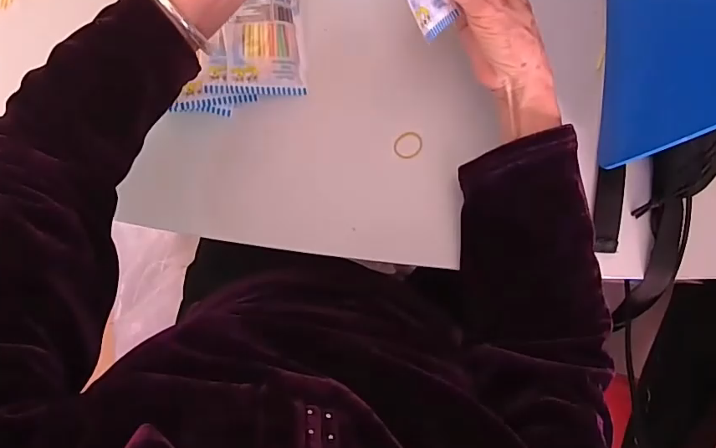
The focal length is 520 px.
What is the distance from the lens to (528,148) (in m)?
0.345

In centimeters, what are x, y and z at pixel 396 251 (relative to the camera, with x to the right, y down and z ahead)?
(3.0, 2.2, 40.4)

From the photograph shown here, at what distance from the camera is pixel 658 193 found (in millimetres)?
387

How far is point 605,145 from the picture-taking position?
386 millimetres

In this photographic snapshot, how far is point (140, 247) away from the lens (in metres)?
1.053

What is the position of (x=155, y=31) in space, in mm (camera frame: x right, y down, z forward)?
(-128, -122, 294)

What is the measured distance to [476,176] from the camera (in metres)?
0.365

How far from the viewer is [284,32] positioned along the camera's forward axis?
405 millimetres

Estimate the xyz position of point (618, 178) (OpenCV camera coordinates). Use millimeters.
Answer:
(219, -28, 390)

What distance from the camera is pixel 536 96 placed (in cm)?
33.1

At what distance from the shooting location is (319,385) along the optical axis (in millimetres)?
281

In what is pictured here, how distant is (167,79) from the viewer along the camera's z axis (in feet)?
1.019
